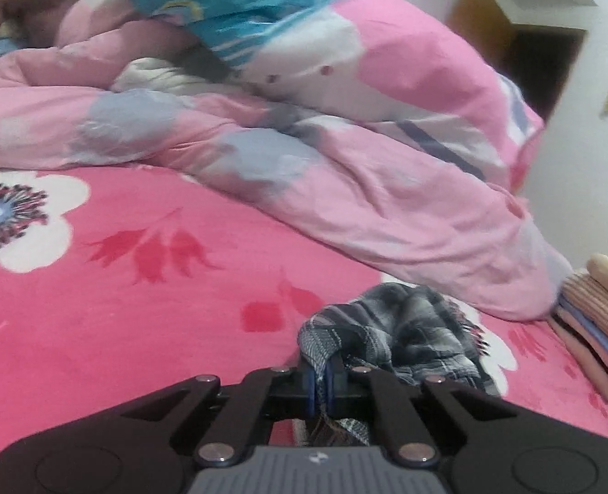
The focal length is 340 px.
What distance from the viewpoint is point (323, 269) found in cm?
45.0

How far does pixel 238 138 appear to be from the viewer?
21.70 inches

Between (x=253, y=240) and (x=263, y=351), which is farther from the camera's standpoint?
(x=253, y=240)

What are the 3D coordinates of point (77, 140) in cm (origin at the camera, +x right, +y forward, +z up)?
(-33.4, 40.1, 16.3)

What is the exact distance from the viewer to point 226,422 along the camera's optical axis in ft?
0.24

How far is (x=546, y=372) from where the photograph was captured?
1.484 feet

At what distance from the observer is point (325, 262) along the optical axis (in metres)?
0.47

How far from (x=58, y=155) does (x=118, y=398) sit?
38.3 cm

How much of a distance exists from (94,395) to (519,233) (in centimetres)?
73.3

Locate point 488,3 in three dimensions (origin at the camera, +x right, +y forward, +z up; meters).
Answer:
(1.384, 1.832, 1.934)

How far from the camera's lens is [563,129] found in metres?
1.56

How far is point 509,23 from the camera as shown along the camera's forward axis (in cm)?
194.9

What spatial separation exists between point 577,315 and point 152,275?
0.83 meters

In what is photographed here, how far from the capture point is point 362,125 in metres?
0.65

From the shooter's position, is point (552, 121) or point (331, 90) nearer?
point (331, 90)

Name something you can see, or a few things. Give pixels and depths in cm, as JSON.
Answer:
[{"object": "pink bed", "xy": [110, 336], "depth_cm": 23.4}]

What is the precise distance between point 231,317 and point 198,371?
7.6cm

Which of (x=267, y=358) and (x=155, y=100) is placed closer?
(x=267, y=358)
